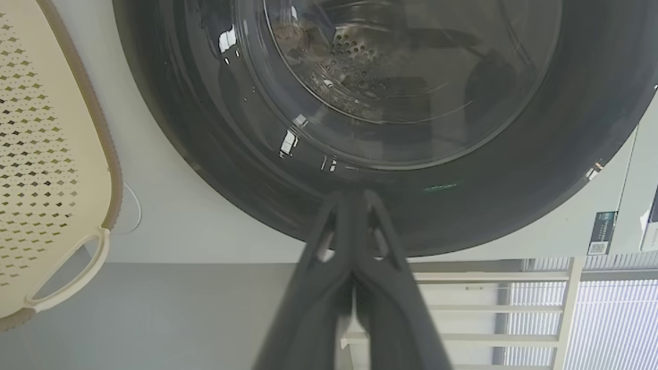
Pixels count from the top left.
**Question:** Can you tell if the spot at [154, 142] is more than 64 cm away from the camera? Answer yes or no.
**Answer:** no

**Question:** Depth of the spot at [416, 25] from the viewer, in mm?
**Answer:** approximately 384 mm

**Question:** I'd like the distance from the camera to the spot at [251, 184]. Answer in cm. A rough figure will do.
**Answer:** approximately 44 cm

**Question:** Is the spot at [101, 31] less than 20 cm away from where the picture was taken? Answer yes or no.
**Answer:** no

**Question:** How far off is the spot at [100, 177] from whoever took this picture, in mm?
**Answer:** approximately 492 mm

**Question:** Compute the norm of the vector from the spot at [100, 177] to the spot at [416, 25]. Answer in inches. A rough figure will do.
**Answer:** approximately 15 in

